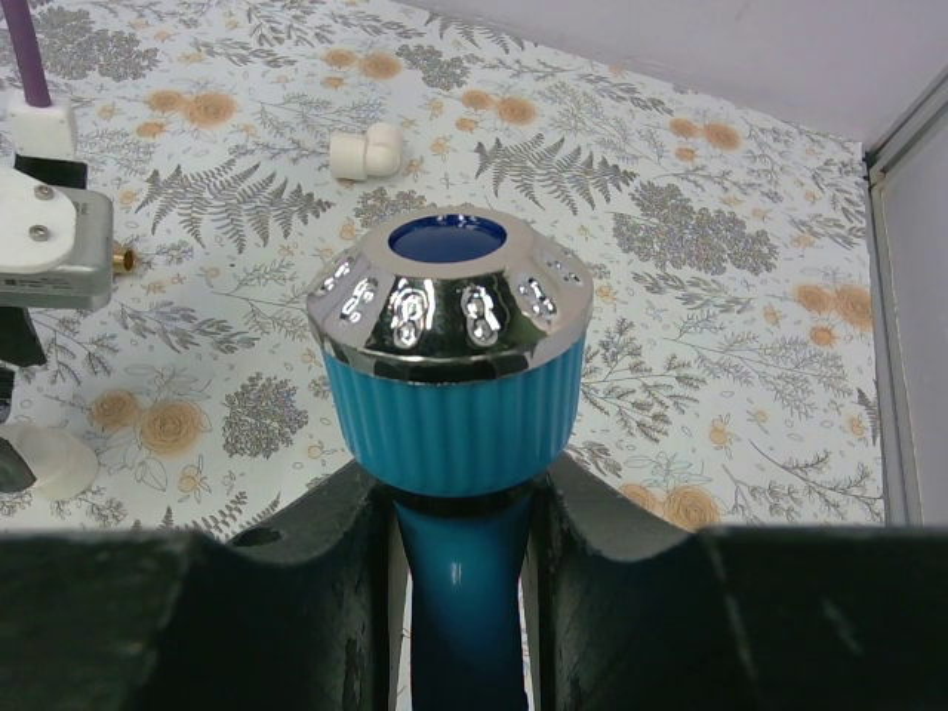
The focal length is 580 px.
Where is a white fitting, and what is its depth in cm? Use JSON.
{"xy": [374, 154], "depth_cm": 48.4}
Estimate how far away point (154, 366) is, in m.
0.405
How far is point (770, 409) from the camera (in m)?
0.445
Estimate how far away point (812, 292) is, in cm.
50.8
